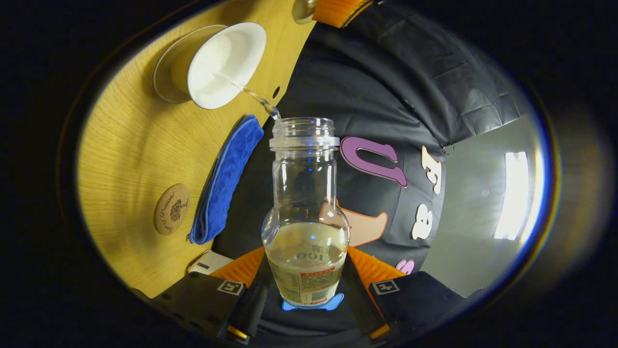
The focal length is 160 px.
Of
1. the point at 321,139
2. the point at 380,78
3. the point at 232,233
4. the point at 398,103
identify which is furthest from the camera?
the point at 398,103

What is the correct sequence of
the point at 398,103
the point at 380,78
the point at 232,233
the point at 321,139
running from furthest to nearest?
the point at 398,103 → the point at 380,78 → the point at 232,233 → the point at 321,139

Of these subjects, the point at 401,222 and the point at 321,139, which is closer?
the point at 321,139

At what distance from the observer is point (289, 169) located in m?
0.088

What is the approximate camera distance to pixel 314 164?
8.6 cm

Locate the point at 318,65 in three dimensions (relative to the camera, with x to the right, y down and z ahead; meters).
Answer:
(0.049, -0.662, 0.599)

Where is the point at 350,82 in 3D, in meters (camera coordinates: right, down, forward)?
(0.217, -0.565, 0.649)

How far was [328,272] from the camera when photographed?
87 mm

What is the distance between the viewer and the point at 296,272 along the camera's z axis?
0.277 ft

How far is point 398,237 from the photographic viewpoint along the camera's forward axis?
2.187 ft

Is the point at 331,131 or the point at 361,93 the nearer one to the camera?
the point at 331,131

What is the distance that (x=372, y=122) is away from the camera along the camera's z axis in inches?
28.70

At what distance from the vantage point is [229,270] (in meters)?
0.081

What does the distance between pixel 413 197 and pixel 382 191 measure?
27.7 cm

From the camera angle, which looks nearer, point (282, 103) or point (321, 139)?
point (321, 139)

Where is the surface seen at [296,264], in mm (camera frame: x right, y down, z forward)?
(-8, 62, 84)

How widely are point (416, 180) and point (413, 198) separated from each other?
0.142 m

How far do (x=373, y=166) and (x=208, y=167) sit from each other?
0.646m

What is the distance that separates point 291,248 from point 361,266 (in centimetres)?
5.6

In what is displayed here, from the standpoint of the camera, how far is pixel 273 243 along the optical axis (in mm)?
93

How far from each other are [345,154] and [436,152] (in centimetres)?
95.7

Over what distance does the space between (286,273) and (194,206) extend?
0.285 m

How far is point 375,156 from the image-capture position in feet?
2.273
